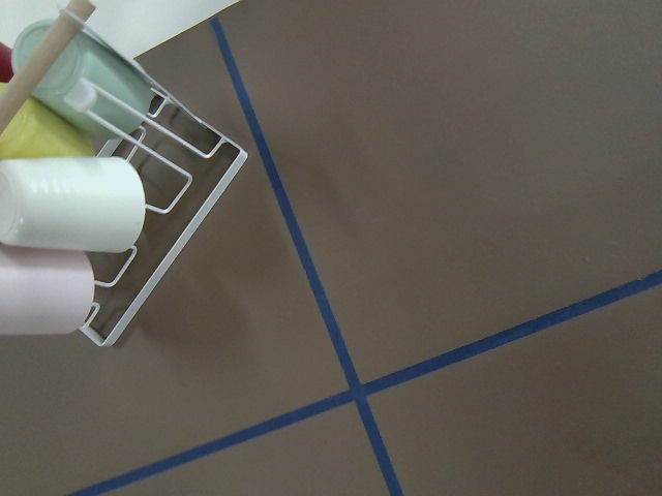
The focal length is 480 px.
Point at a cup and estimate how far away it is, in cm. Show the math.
Location: (60, 204)
Edge pixels: (72, 158), (72, 249)
Size in the image = 249 - 158 = 91 px
True size: about 6.5 cm
Depth = focal length * true size / size in the image = 480 * 6.5 / 91 = 34.3 cm
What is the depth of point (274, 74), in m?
0.46
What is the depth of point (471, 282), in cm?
38.9
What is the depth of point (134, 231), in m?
0.36
